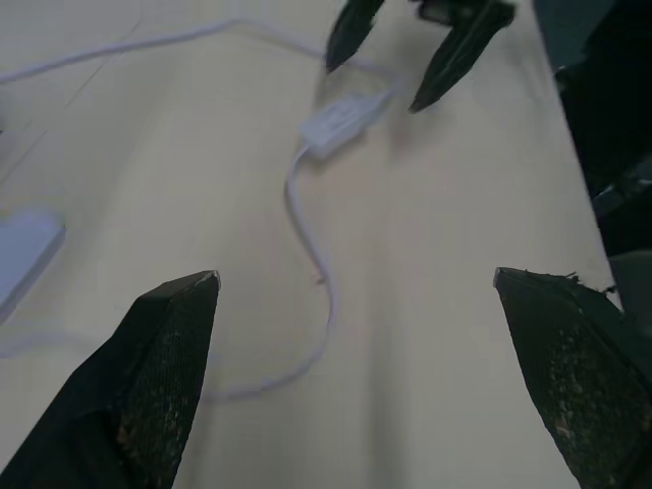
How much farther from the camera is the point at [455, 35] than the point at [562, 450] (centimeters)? Roughly 14.9 cm
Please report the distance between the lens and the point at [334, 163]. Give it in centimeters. Roughly 27.2 cm
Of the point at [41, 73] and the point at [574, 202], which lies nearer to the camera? The point at [574, 202]
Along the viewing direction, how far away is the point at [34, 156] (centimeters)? Roughly 28.2 cm
